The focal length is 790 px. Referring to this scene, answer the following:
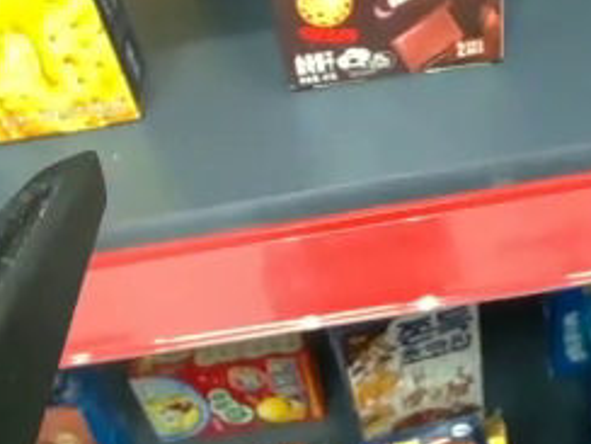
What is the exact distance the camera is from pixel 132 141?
0.332m

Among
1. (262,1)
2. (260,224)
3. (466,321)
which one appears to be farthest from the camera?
(466,321)

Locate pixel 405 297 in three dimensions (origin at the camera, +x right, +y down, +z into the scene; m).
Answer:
(0.040, 0.028, 0.293)

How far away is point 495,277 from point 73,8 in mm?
184

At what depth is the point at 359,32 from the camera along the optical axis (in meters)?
0.318

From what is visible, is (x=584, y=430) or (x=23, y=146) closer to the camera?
(x=23, y=146)

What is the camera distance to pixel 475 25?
317 mm

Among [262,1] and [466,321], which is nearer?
[262,1]

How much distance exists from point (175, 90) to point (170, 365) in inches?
12.55

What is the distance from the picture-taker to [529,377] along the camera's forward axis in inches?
26.30

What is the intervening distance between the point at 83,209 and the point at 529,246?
207mm

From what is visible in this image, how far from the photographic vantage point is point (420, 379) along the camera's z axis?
0.607 metres

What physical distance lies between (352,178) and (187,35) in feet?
0.456

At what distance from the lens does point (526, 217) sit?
0.282 m

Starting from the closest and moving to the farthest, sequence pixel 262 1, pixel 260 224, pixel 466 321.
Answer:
pixel 260 224
pixel 262 1
pixel 466 321

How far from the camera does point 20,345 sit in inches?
3.71

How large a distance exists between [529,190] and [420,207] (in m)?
0.039

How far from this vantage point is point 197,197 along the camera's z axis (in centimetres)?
29.9

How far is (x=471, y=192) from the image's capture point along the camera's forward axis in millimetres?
286

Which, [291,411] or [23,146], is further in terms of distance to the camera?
[291,411]

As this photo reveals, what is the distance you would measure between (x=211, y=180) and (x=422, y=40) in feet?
0.333

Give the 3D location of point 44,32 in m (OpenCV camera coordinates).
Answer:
(-0.094, -0.071, 0.310)

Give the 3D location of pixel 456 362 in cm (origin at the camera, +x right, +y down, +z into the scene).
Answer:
(12.3, 10.8, 60.6)
